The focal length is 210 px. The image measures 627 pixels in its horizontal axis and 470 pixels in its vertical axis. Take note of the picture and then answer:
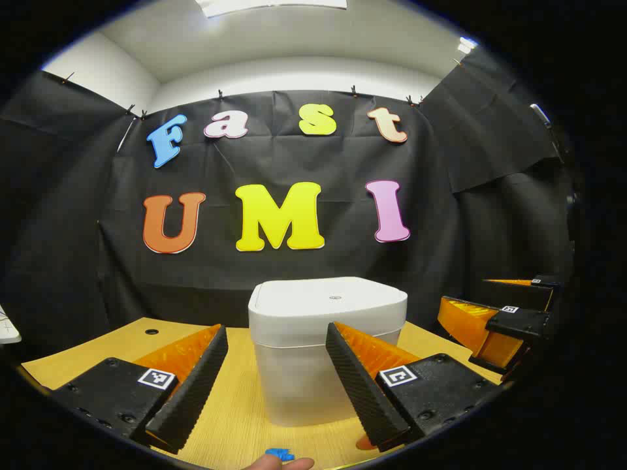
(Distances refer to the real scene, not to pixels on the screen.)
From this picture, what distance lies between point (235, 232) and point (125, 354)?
63.0 cm

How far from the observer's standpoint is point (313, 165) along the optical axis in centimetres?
84.3

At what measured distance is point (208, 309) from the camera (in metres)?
0.674

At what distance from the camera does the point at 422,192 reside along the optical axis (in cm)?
84.1

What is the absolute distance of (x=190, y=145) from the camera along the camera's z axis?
760mm

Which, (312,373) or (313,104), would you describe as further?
(313,104)

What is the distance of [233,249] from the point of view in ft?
2.398

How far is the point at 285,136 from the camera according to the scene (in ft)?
2.743

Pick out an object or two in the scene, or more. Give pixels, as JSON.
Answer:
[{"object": "white square plastic bin", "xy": [322, 352]}]

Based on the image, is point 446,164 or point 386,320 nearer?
point 386,320

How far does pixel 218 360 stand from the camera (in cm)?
10.2

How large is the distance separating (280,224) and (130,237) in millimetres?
674

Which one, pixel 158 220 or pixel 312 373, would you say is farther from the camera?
pixel 158 220

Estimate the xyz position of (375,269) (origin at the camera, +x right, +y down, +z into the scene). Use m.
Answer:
(0.257, 0.159, 0.823)

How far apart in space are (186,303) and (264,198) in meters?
0.571

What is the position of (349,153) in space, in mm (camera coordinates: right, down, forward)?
(175, -416, 867)

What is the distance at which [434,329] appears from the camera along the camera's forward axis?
737 mm

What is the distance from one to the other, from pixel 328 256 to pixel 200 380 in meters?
0.733
